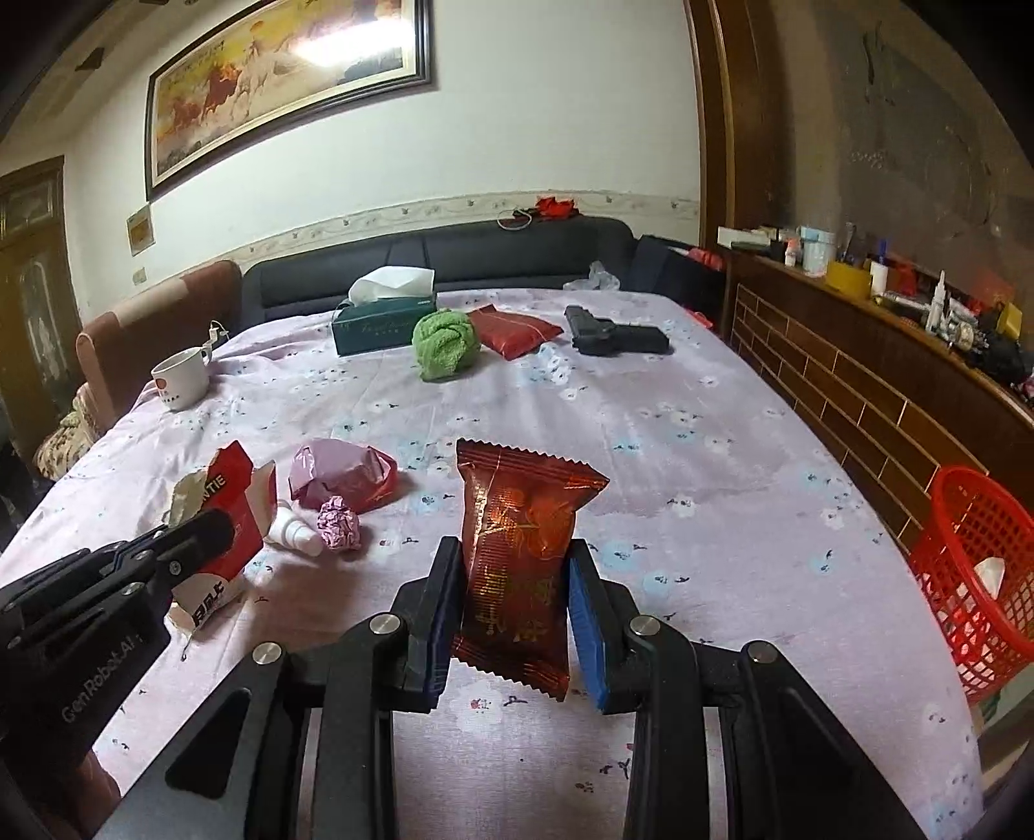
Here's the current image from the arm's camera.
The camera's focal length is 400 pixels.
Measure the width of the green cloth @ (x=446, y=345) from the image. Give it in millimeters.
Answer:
Looks like 65 millimeters.
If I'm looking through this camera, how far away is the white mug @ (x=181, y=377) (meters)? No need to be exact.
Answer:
0.39 meters or so.
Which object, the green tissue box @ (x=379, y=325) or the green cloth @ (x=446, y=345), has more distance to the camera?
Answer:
It would be the green tissue box.
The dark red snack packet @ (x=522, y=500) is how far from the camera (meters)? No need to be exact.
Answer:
The dark red snack packet @ (x=522, y=500) sits about 0.11 meters away.
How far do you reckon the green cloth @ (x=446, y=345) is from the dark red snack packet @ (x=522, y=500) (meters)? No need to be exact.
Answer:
Around 0.31 meters, point to point.
